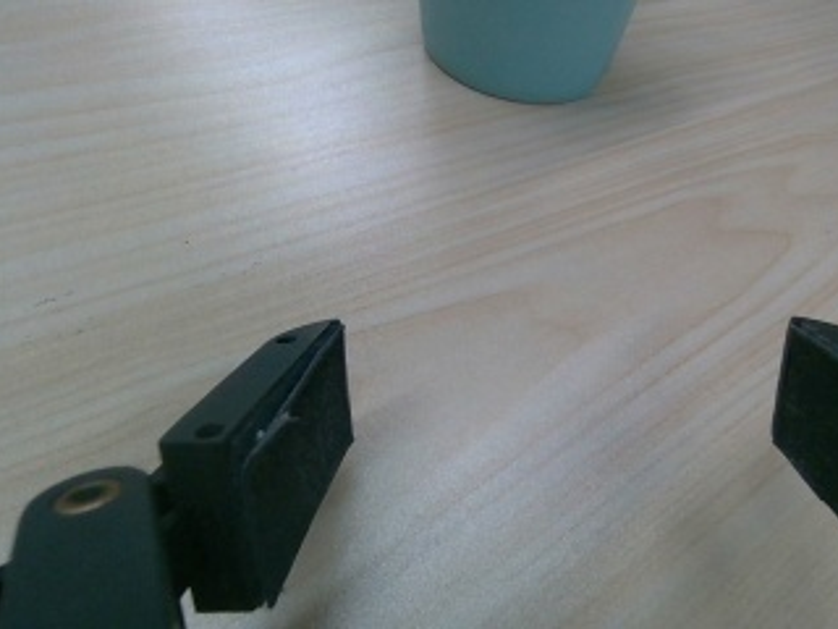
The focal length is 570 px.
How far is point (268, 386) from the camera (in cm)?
7.3
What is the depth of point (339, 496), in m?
0.106
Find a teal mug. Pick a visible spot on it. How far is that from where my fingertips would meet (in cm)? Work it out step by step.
Where the fingertips would meet: pixel (560, 347), depth ~ 11.2 cm
Teal mug: pixel (530, 48), depth ~ 17.2 cm
Forward = object depth - fingertip depth = 17.2 - 11.2 = 6.0 cm
Right of the fingertips ~ -0.3 cm
Down from the fingertips ~ -8.7 cm
Distance = sqrt(forward**2 + right**2 + down**2) = sqrt(6.0**2 + (-0.3)**2 + (-8.7)**2) = 10.6 cm
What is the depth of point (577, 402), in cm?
12.6
